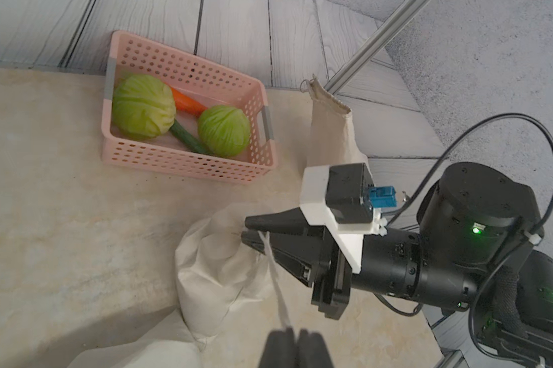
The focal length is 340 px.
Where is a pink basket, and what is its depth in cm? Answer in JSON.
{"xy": [201, 79], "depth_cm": 65.8}
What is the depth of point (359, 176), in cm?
22.8
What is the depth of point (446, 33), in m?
0.815
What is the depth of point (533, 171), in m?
0.687
